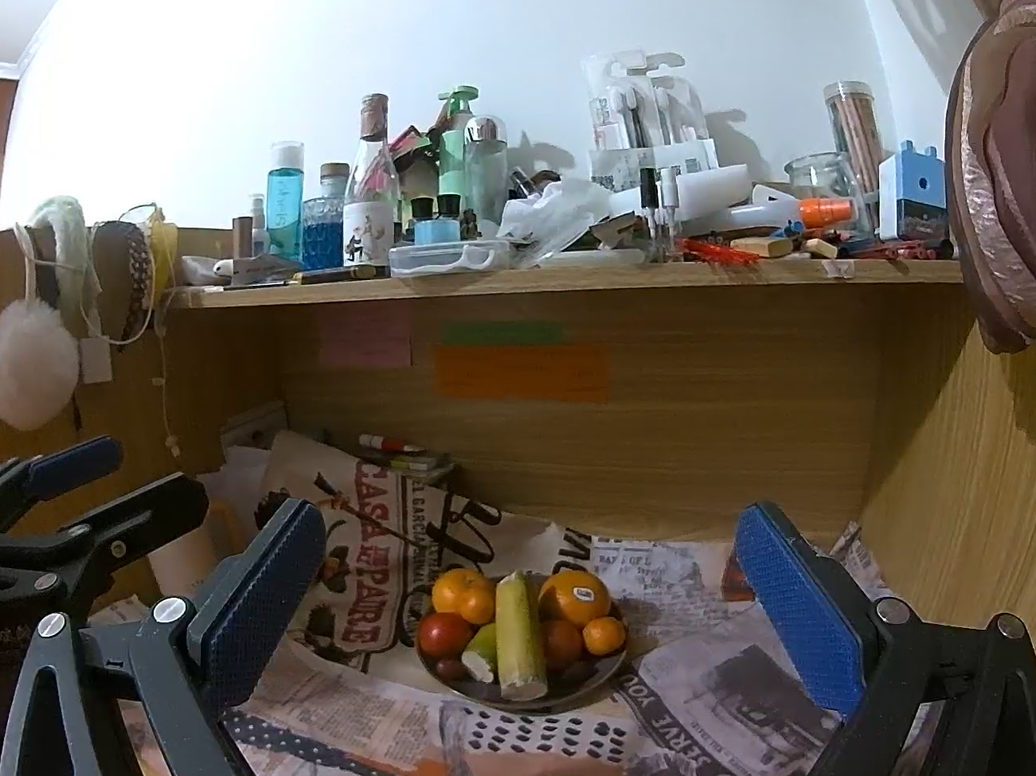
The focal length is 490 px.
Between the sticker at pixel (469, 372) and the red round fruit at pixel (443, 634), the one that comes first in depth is the red round fruit.
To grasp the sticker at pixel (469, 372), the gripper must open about 6.2cm.
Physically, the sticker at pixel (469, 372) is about 20.7cm in length.
